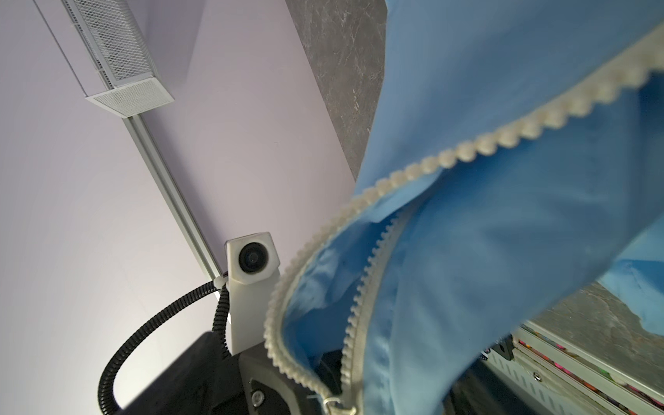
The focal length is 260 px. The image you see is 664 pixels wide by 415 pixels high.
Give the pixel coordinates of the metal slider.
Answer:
[338,412]

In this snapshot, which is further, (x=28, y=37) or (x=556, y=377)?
(x=28, y=37)

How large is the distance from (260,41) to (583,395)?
738mm

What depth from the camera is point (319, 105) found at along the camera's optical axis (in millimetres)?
624

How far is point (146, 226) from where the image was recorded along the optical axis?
56.4 centimetres

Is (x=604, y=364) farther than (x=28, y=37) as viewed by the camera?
No

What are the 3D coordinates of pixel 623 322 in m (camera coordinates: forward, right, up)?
(0.206, 0.221, -0.082)

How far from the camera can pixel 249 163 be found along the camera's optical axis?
0.60 metres

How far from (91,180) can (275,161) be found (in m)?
0.37

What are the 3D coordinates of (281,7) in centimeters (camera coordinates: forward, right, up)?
(57.3, -11.5, 42.5)

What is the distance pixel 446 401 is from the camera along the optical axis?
8.4cm

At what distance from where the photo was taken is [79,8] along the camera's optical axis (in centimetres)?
36.3

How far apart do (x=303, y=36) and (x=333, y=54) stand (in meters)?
0.13

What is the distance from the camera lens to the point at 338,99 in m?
0.50

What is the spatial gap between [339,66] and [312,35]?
0.337 ft

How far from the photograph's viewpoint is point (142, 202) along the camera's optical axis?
1.821ft

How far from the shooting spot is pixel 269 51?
1.907 ft

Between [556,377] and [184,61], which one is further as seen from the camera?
[184,61]
